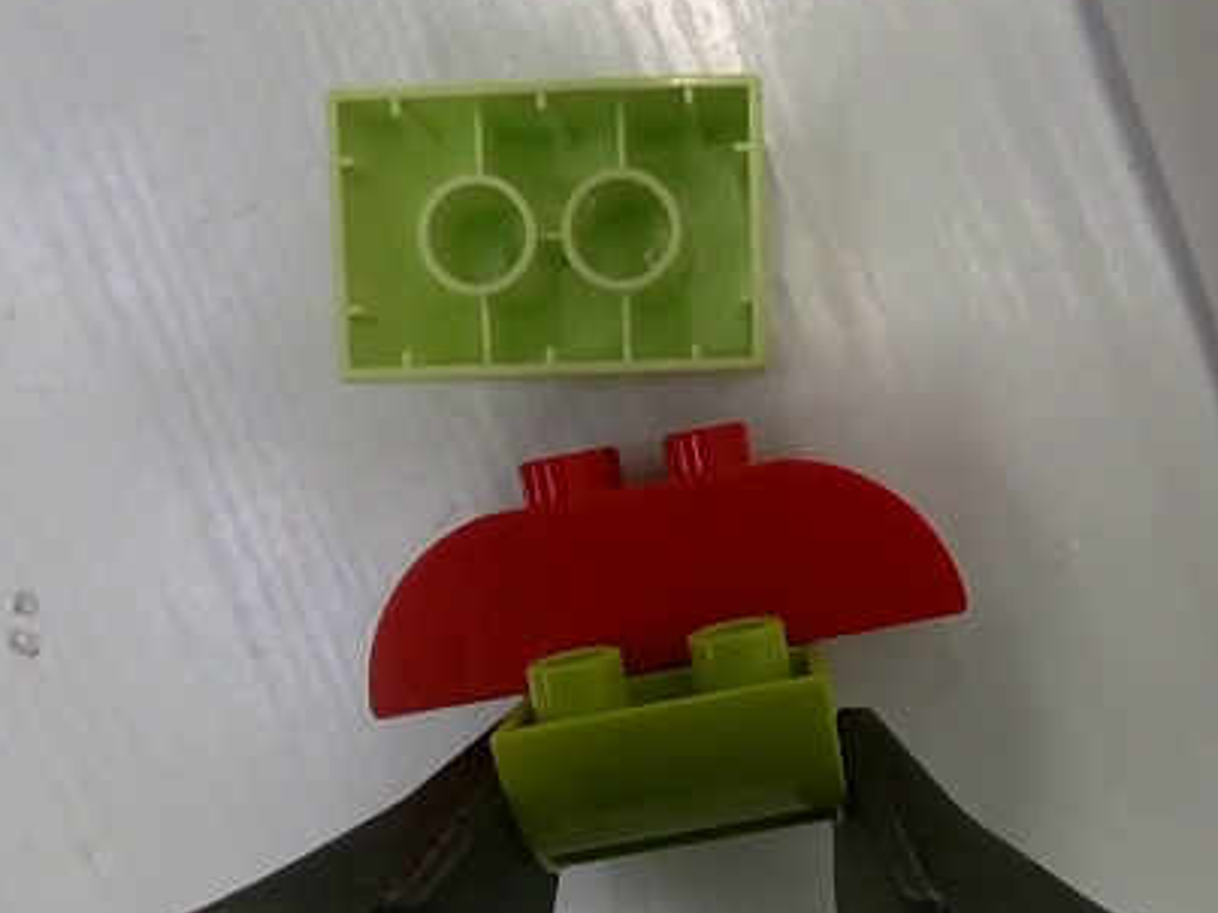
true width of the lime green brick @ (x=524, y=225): 3.0 cm
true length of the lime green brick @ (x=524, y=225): 4.6 cm
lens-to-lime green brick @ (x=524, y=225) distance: 12.9 cm
